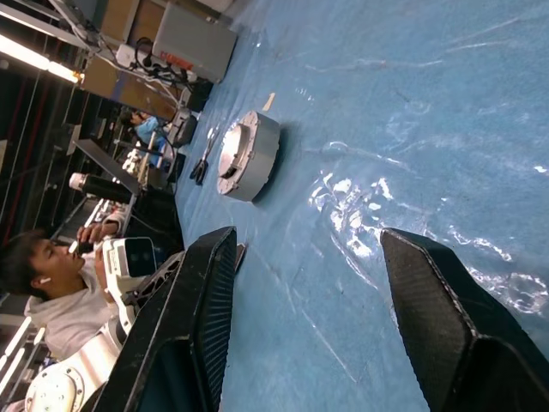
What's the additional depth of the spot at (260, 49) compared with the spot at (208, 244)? Approx. 481mm
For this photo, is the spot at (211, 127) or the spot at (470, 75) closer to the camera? The spot at (470, 75)
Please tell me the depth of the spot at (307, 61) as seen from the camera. Approx. 353mm
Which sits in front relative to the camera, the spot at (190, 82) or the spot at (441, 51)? The spot at (441, 51)
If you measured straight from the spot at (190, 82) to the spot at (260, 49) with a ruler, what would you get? Approx. 388mm
